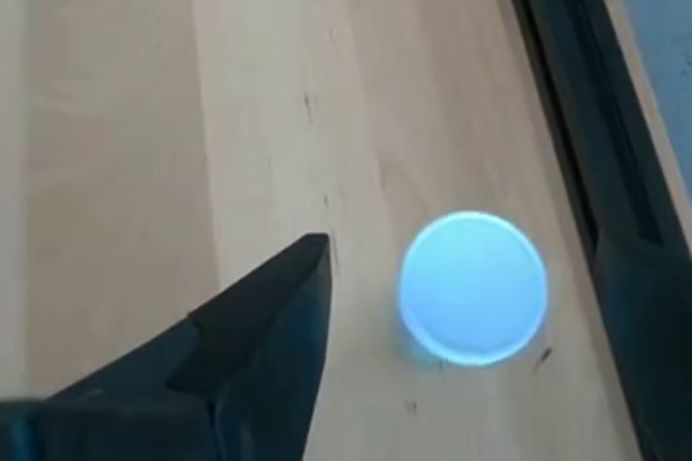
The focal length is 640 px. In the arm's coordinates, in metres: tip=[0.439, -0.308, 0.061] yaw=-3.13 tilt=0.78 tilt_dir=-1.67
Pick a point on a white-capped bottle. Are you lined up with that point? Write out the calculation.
White-capped bottle: pixel (472, 288)
Spot straight below the gripper: (474, 268)
Error right in the image ~ 0.000 m
Error up in the image ~ -0.003 m
Image right, in the arm's axes = (cos(yaw), sin(yaw)) = (cos(-3.13), sin(-3.13)) = (-1.000, -0.012)
Image up, in the arm's axes = (-sin(yaw), cos(yaw)) = (0.012, -1.000)
Move = error right * image right + error up * image up = 0.000 * (-1.000, -0.012) + (-0.003) * (0.012, -1.000) = (0.000, 0.003) m
Goal = tip + move = (0.439, -0.308) + (0.000, 0.003) = (0.439, -0.305) m
Length of the move = sqrt(0.000**2 + 0.003**2) = 0.003 m
Lined up (within 0.02 m)? 0.003 < 0.02, so yes
